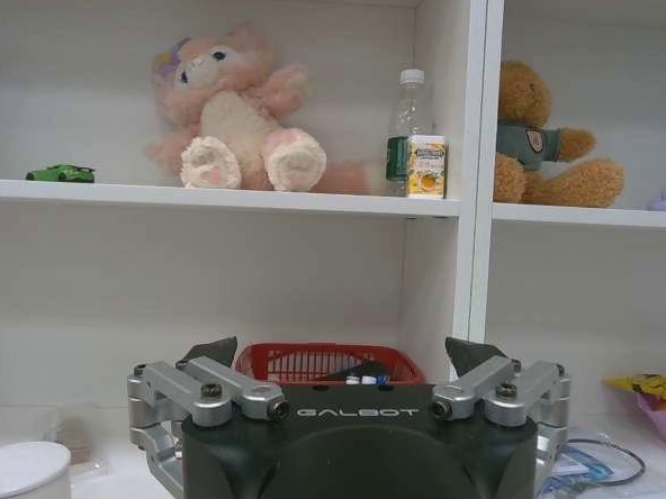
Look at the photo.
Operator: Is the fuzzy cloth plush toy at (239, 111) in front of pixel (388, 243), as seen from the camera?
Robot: Yes.
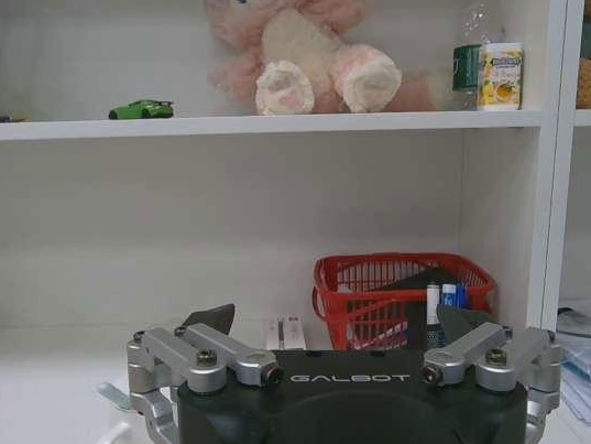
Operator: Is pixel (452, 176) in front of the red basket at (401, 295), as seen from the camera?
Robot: No.
